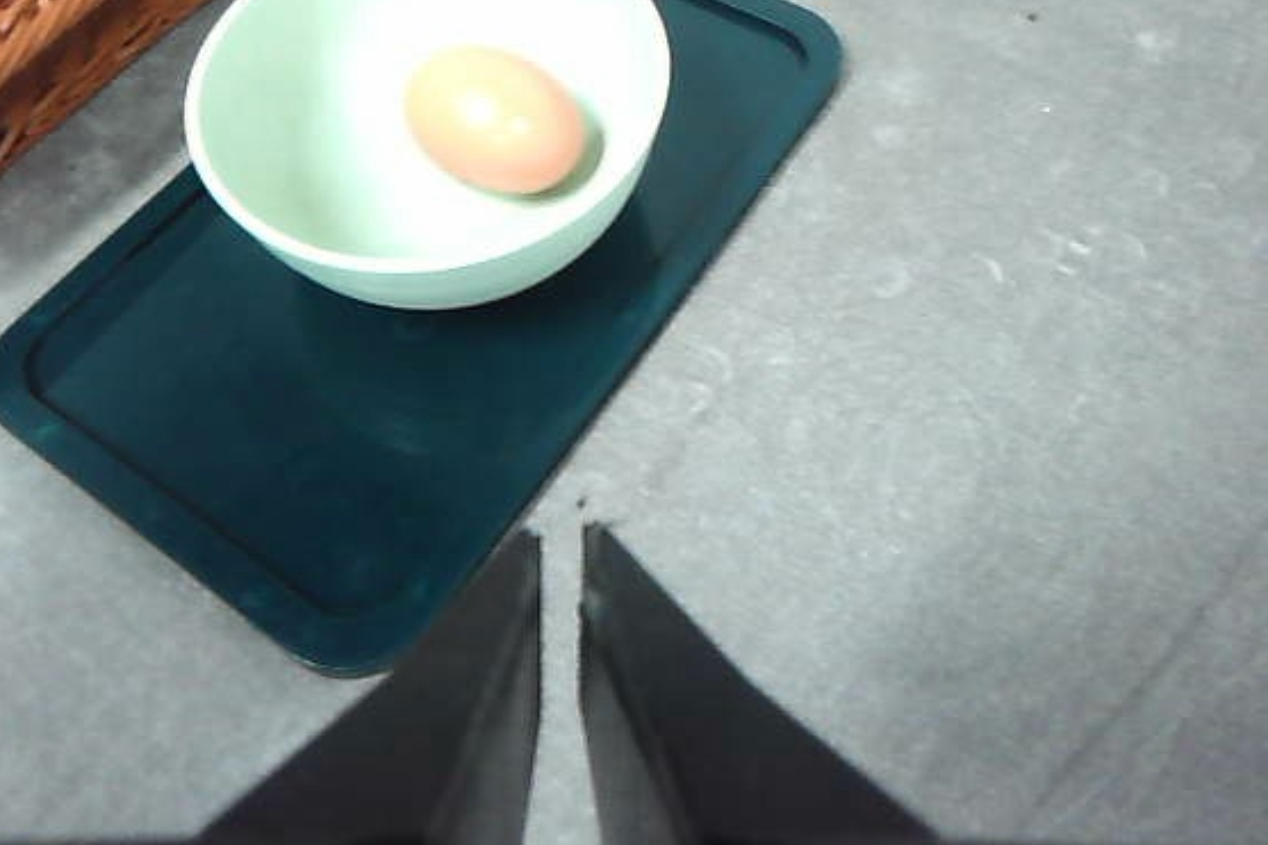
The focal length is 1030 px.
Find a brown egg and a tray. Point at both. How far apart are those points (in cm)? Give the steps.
Brown egg: at (490, 117), depth ≈ 29.5 cm
Tray: at (328, 454), depth ≈ 29.2 cm
Offset in the image plane ≈ 10.6 cm
Depth offset = 29.5 − 29.2 = 0.3 cm
Total distance = √(offset in the image plane² + depth offset²) = √(10.6² + 0.3²) = 10.6 cm
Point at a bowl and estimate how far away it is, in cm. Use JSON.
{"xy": [303, 146], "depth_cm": 32.1}
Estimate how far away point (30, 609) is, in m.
0.276
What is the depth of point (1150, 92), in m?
0.345
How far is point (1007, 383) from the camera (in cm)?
29.4
